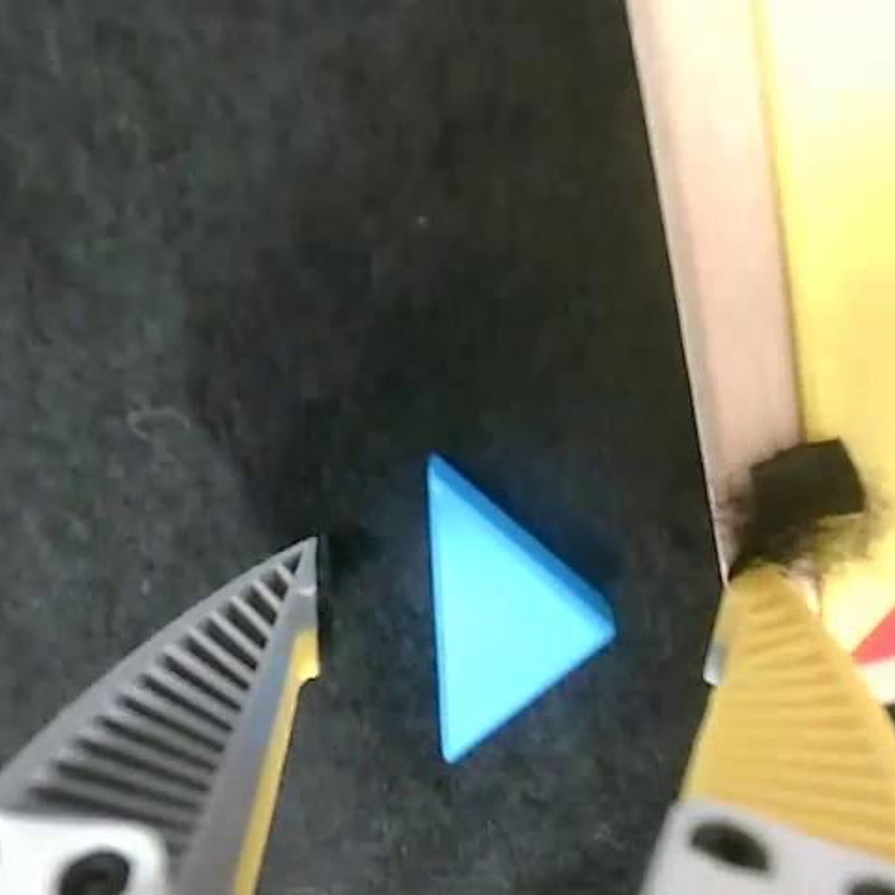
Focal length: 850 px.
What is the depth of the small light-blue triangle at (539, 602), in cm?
12.2
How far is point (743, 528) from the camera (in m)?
0.118
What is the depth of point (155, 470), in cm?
11.4
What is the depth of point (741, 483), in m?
0.115
